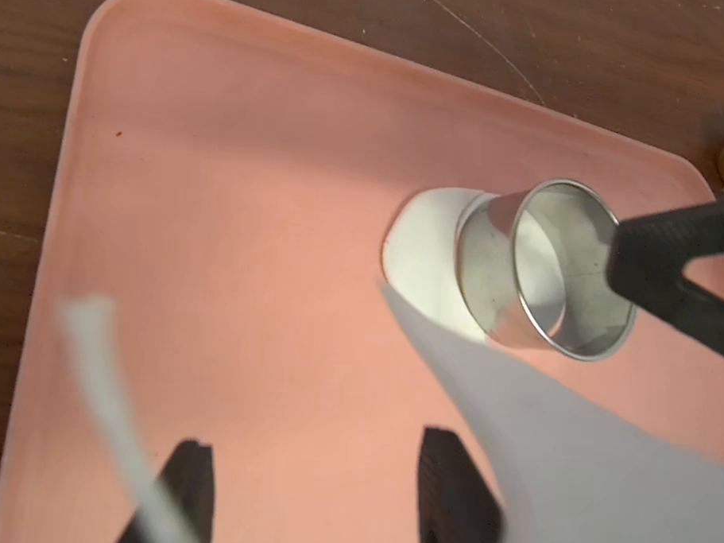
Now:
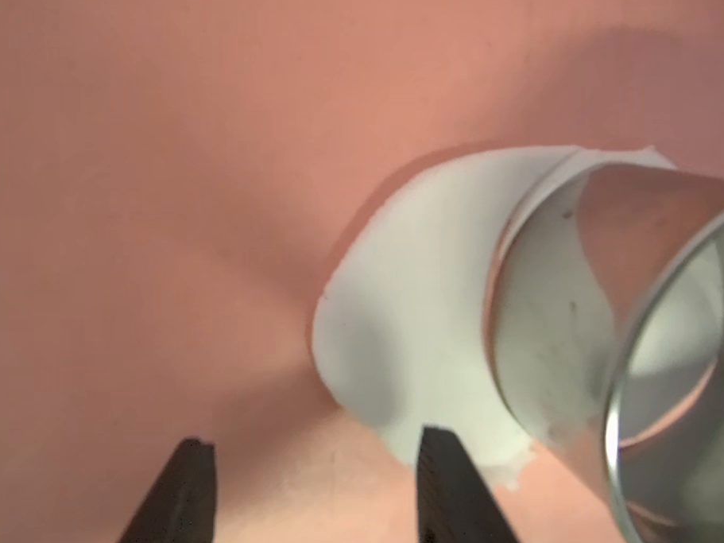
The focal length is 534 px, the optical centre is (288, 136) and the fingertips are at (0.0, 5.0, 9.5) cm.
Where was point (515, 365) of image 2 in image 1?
[472, 285]
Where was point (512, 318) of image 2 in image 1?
[468, 262]
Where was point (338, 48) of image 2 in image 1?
[381, 141]
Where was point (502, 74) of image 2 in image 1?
[445, 158]
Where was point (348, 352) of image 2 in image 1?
[395, 271]
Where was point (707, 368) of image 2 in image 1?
[563, 306]
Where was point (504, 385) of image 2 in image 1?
[467, 299]
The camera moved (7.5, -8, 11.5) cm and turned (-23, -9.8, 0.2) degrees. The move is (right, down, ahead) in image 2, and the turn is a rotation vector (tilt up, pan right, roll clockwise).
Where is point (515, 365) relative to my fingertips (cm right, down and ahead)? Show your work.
Same point in image 1: (472, 285)
Lens distortion: small
Corrected for the turn = (472, 285) rotated by (23, 9.8, -0.2) degrees = (575, 68)
Parallax in y = 68 - 365 = -297 px
Pixels from centre = 68 - 136 = -68 px
Depth = (focal length × move down - pixels from centre × move ahead) / parallax = (534 × (-8) - (-68) × 11.5) / (-297) = (-4272 - (-782)) / (-297) = -3490 / (-297) = 11.8 cm
Right of the camera ≈ 5.0 cm
Down from the camera ≈ 4.7 cm
From the fingertips = (right, down, depth) - fingertips = (5.0, 4.7, 11.8) - (0.0, 5.0, 9.5) = (5.0, -0.3, 2.3) cm
Would closing now pinch that exact spot? no
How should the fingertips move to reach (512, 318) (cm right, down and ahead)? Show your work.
Same point in image 1: (468, 262)
Lens distortion: small
Corrected for the turn = (468, 262) rotated by (23, 9.8, -0.2) degrees = (575, 44)
Parallax in y = 44 - 318 = -274 px
Pixels from centre = 44 - 136 = -92 px
Depth = (focal length × move down - pixels from centre × move ahead) / parallax = (534 × (-8) - (-92) × 11.5) / (-274) = (-4272 - (-1058)) / (-274) = -3214 / (-274) = 11.7 cm
Right of the camera ≈ 4.9 cm
Down from the camera ≈ 3.7 cm
From the fingertips = (right, down, depth) - fingertips = (4.9, 3.7, 11.7) - (0.0, 5.0, 9.5) = (4.9, -1.3, 2.2) cm
Would closing now pinch that exact spot? no
